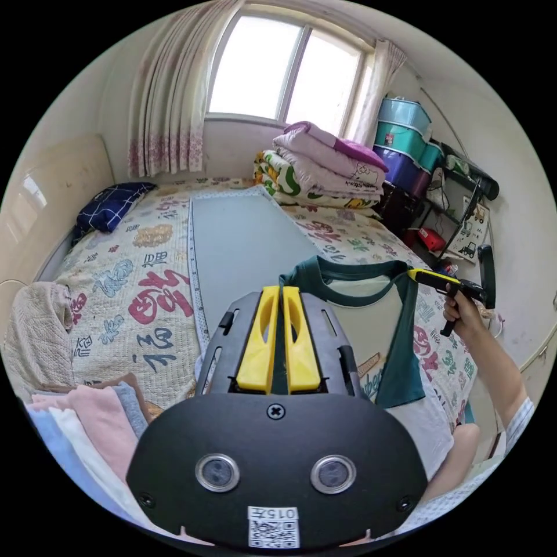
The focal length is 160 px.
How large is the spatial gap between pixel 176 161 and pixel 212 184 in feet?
1.348

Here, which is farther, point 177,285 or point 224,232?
point 224,232

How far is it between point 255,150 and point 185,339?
5.507 feet

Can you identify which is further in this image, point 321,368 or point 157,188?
point 157,188

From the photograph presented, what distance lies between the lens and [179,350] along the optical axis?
13.45 inches

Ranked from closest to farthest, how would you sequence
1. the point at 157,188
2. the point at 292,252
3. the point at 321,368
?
1. the point at 321,368
2. the point at 292,252
3. the point at 157,188

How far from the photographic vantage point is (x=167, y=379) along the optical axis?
0.949 feet

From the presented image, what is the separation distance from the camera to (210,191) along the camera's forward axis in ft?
3.676

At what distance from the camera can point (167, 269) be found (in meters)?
0.494

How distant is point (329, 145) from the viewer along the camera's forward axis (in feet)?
2.585

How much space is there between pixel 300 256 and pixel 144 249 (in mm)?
656

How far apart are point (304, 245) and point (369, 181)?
3.007ft

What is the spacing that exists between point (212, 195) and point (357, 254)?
101.0cm

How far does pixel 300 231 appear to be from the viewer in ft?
2.633

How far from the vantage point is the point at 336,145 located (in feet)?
2.588

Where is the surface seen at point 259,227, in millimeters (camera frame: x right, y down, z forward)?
(-96, -267, 751)

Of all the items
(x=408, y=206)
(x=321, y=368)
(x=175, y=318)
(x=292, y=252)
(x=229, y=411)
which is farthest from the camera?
(x=408, y=206)

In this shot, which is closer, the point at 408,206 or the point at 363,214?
the point at 363,214

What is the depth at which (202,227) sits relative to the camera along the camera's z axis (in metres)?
0.676

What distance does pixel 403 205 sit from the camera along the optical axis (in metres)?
1.464

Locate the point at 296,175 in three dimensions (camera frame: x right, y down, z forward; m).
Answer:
(0.106, -0.670, 0.881)

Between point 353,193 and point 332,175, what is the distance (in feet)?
0.787

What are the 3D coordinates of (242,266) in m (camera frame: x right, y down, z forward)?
(-0.129, -0.060, 0.550)
